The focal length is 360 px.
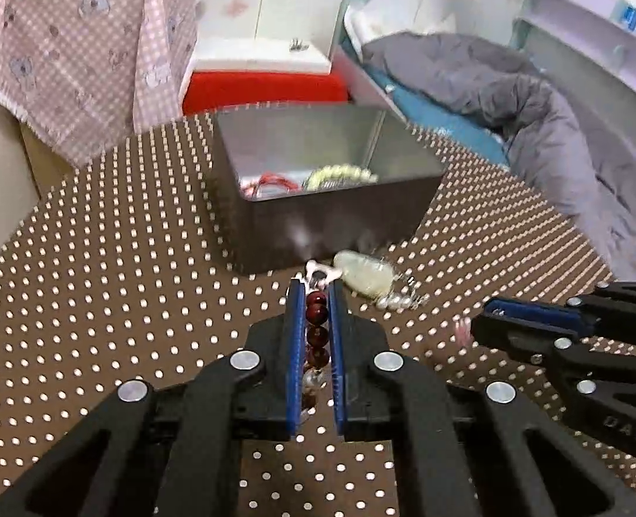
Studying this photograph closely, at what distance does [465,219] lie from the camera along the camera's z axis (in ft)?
1.015

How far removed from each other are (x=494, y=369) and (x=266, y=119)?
9.25 inches

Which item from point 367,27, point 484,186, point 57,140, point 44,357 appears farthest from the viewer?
point 367,27

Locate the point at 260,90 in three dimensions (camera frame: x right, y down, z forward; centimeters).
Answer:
(-21.8, -62.6, 125.0)

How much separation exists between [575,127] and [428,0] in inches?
43.44

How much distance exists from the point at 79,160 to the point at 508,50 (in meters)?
1.786

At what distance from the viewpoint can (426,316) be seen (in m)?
0.235

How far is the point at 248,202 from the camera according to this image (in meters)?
0.180

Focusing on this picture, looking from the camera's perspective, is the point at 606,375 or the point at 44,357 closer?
the point at 606,375

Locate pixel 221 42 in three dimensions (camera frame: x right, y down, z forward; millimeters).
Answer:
(-408, -882, 1279)

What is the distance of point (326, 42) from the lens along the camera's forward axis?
1484 millimetres

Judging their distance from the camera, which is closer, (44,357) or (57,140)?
(44,357)

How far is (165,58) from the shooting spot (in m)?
0.687

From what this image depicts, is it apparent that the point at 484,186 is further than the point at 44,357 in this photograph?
Yes

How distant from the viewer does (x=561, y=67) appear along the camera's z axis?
1.436m

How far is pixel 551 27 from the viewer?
1.380m

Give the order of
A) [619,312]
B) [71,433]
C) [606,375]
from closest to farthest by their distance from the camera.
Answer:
[71,433]
[606,375]
[619,312]

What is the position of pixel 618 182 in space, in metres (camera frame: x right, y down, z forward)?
(0.982, -0.199, 0.868)

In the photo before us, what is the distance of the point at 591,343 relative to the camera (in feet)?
0.779

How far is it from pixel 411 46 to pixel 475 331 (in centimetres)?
141.7

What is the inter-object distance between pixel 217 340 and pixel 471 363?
158 millimetres

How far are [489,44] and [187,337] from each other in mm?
1727

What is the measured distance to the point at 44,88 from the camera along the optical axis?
2.134 feet
